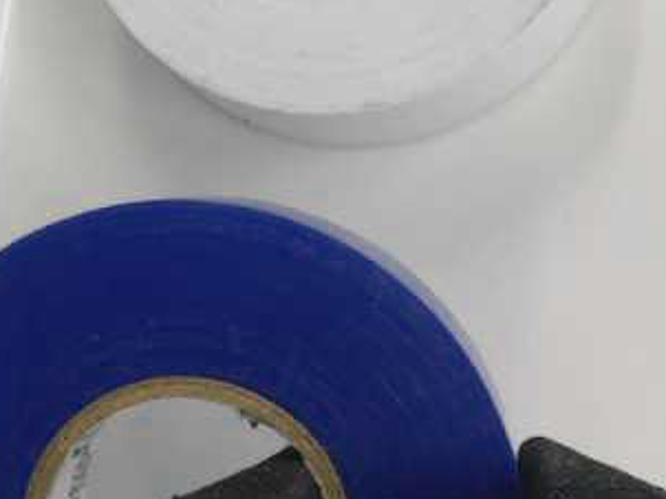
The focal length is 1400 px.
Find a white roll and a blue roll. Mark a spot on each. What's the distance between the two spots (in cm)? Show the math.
White roll: at (391, 38), depth ≈ 17.9 cm
Blue roll: at (263, 303), depth ≈ 12.5 cm
Offset in the image plane ≈ 4.1 cm
Depth offset = 17.9 − 12.5 = 5.4 cm
Distance = √(offset in the image plane² + depth offset²) = √(4.1² + 5.4²) = 6.8 cm
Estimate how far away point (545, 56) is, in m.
0.19
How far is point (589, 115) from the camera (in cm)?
19.7
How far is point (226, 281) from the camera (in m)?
0.12
